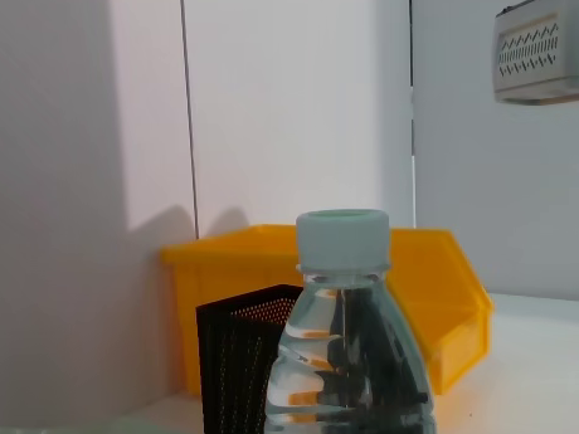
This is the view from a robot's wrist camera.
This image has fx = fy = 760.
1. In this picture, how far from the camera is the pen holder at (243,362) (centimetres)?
40.7 cm.
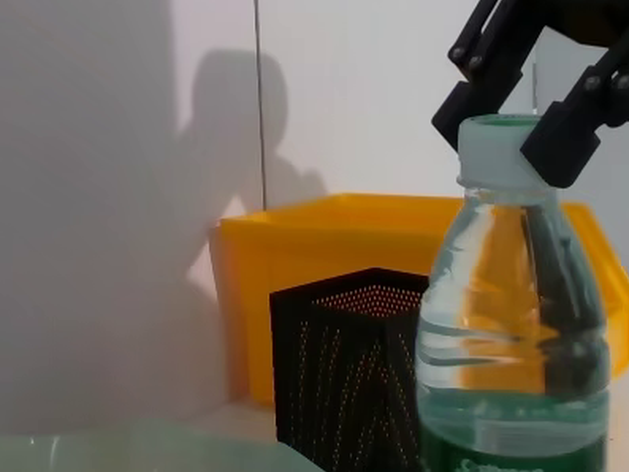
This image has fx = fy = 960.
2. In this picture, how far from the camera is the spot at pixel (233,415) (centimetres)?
60.6 cm.
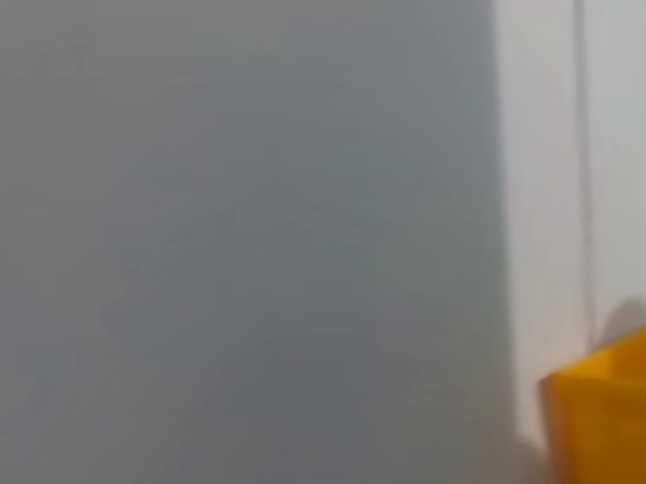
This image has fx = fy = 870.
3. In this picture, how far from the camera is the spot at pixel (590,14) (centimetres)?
54.5 cm.
